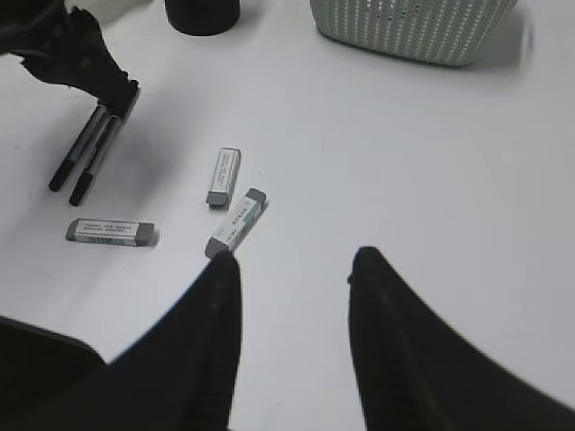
Give the depth of pixel (306, 129) relative to the camera. Answer in mm.

442

Give the depth of pixel (199, 395) relative to the camera. Answer in mm.

76

Give the depth of pixel (470, 329) relative to the camera. Answer in mm.

343

Give the depth of pixel (323, 343) relative to the camera. Answer in mm.

338

Give the depth of pixel (234, 184) relative to the camera. Answer in mm.

408

Give the depth of pixel (390, 104) relative to the camera. Answer in mm.

460

Estimate the distance that separates pixel (306, 129) and pixel (55, 169). Answer in mm.

202

How far is pixel (323, 343) to pixel (234, 184)? Answer in mm.

142

